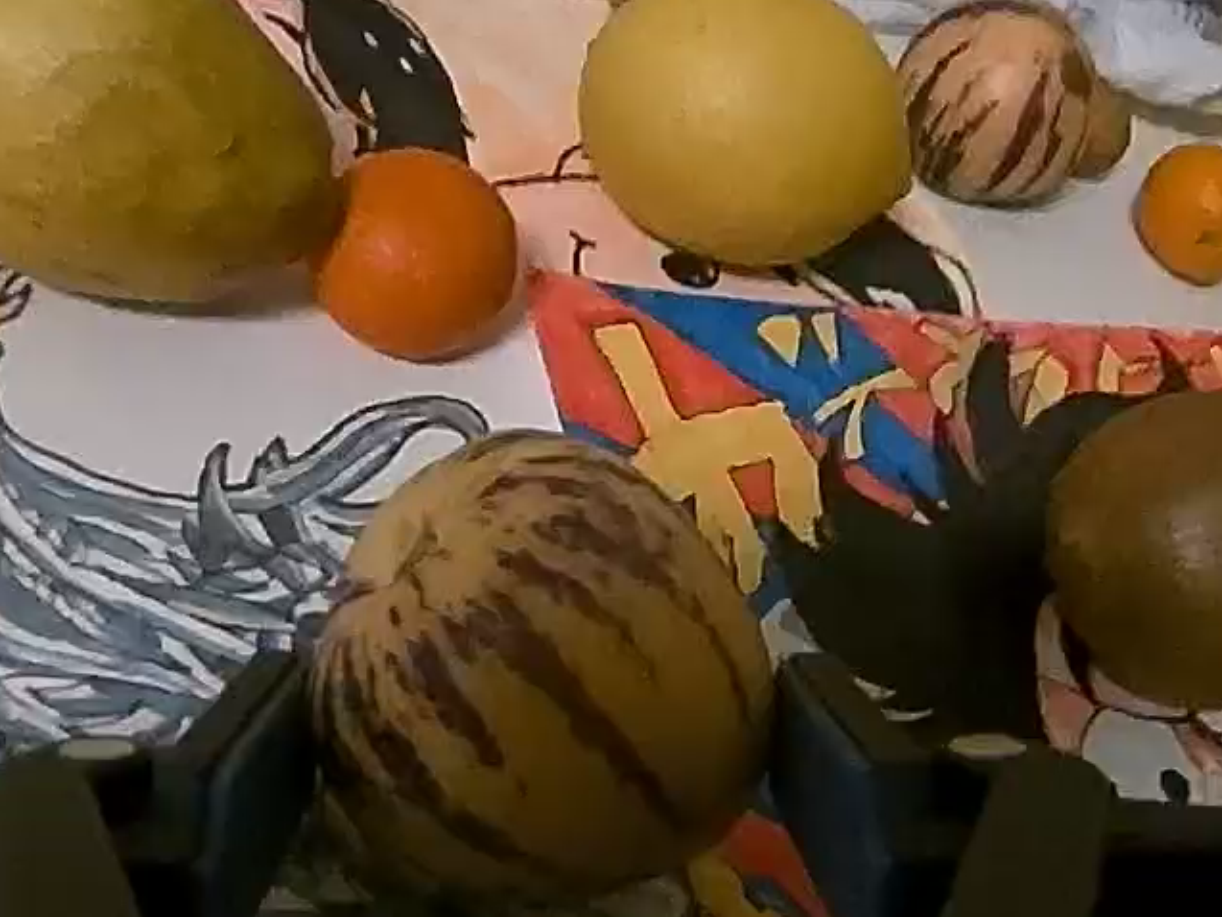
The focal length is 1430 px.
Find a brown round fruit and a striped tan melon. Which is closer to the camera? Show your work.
Brown round fruit: at (1215, 538), depth ≈ 21.1 cm
Striped tan melon: at (543, 668), depth ≈ 12.7 cm
Depths: 12.7 < 21.1
Answer: striped tan melon
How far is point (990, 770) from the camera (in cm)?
10.5
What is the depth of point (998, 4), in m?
0.314
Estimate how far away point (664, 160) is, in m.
0.252
